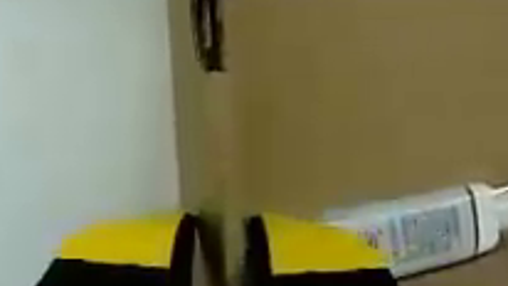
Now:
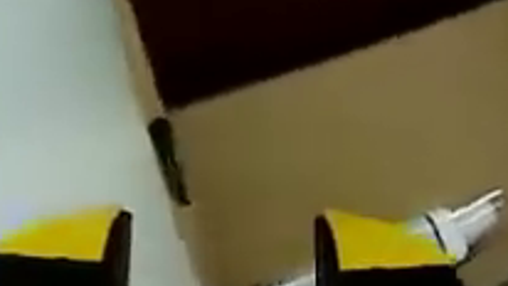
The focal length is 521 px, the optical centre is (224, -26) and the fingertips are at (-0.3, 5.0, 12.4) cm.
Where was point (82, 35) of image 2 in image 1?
out of view
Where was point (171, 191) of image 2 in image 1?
[199, 51]
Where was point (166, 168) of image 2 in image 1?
[200, 24]
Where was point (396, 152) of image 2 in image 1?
[445, 104]
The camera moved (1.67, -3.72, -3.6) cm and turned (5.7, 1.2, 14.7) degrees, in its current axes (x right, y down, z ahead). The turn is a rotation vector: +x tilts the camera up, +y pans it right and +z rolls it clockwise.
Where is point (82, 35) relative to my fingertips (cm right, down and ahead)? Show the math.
Same point in image 1: out of view, so can't triangulate
Depth by eye ≈ 26.8 cm
Right of the camera ≈ -7.5 cm
Down from the camera ≈ 3.3 cm
From the fingertips = (right, down, depth) − fingertips = (-7.5, 3.3, 26.8) − (-0.3, 5.0, 12.4) = (-7.2, -1.7, 14.4) cm
Would closing now pinch that exact spot? no
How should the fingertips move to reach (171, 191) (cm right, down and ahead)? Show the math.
Same point in image 1: (199, 51)
Lens distortion: too large to triangulate
Depth by eye ≈ 15.2 cm
Right of the camera ≈ -1.6 cm
Down from the camera ≈ 6.8 cm
From the fingertips = (right, down, depth) − fingertips = (-1.6, 6.8, 15.2) − (-0.3, 5.0, 12.4) = (-1.3, 1.8, 2.8) cm
Would closing now pinch that exact spot? no
